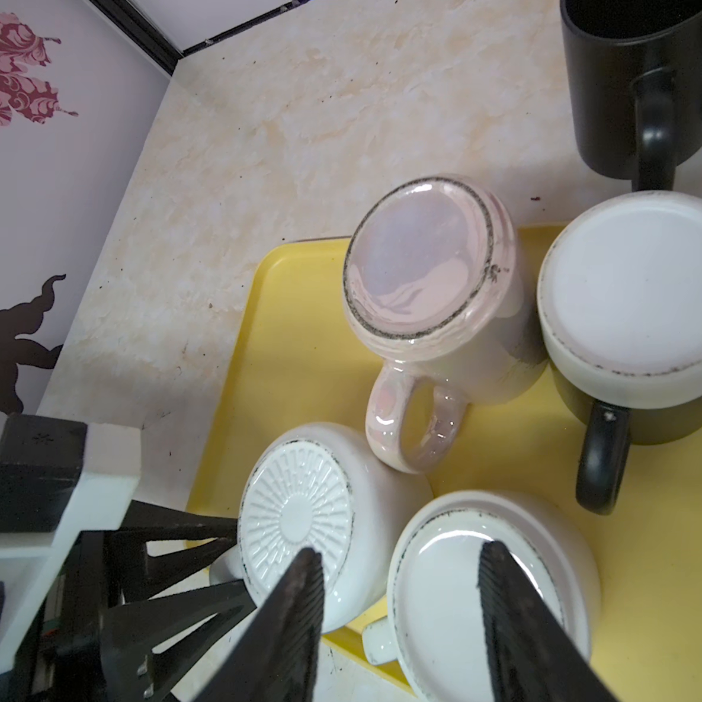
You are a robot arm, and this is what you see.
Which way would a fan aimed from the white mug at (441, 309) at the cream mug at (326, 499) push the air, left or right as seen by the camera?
left
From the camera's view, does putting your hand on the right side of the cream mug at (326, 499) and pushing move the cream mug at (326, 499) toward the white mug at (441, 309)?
no
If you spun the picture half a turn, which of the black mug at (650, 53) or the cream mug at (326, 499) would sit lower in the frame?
the black mug
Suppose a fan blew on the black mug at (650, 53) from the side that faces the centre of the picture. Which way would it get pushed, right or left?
right
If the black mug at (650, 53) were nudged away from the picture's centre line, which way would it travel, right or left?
right
